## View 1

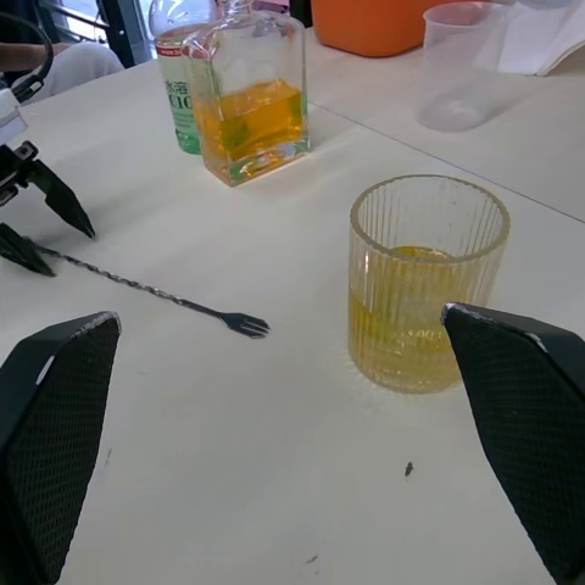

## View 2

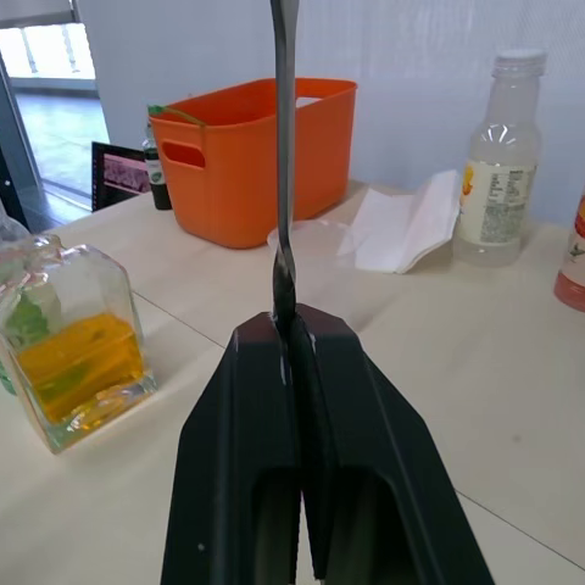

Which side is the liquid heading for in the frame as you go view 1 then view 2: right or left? left
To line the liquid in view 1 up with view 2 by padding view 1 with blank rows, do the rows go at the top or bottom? top
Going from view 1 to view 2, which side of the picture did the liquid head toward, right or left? left
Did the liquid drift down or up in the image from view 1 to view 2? down
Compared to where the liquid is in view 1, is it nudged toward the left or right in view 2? left
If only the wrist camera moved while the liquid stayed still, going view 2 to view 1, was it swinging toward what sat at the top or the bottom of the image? the bottom
